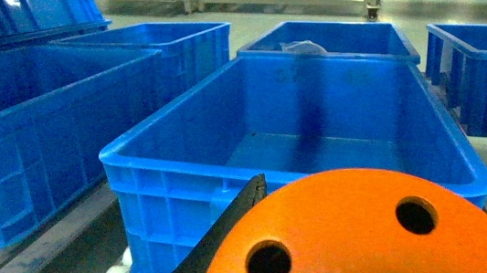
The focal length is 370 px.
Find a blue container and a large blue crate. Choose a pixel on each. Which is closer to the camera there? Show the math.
Blue container: pixel (288, 119), depth ~ 71.3 cm
Large blue crate: pixel (64, 101), depth ~ 49.7 cm
Comparison: 49.7 < 71.3
Closer to the camera: large blue crate
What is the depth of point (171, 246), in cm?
32.8
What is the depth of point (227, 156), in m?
0.62
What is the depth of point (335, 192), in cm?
7.8
